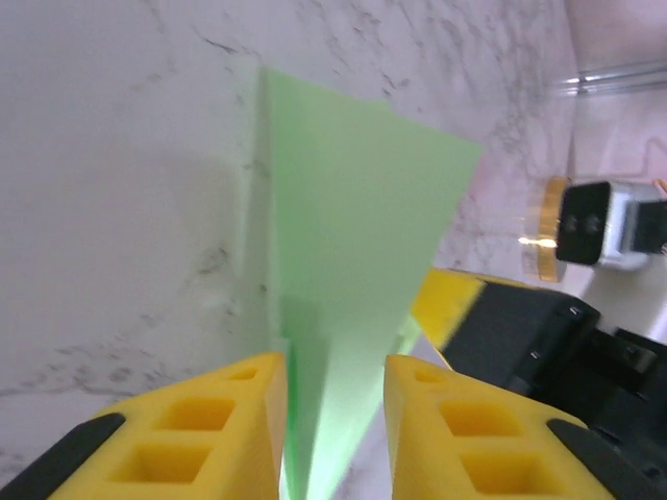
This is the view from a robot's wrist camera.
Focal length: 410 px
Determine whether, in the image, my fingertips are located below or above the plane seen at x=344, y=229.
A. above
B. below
B.
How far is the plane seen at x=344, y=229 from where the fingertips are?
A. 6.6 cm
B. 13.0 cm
A.
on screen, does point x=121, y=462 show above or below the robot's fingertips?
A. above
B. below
B.
